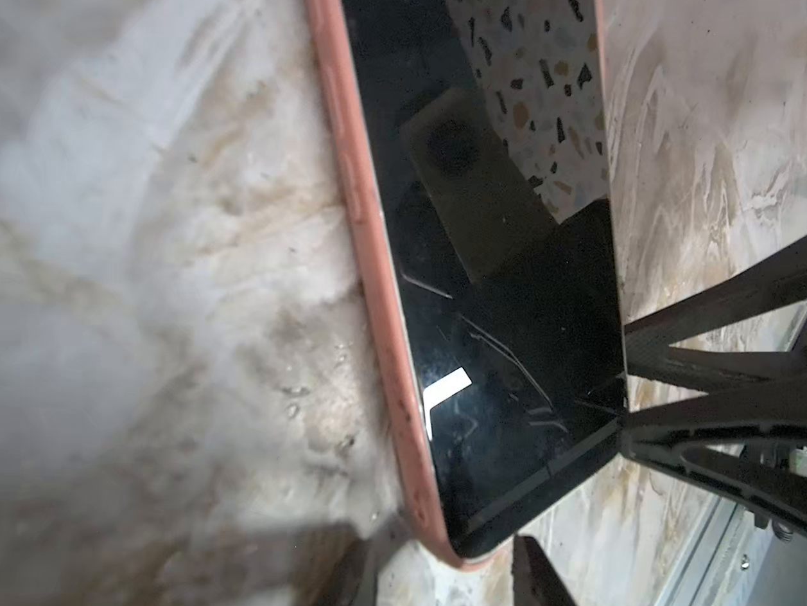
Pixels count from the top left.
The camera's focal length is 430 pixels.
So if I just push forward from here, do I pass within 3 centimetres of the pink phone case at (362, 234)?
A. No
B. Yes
A.
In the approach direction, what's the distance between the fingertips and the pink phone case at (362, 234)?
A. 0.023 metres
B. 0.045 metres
A.
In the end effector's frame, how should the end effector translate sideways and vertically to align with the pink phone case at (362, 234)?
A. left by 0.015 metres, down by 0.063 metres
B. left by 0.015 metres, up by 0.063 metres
B.
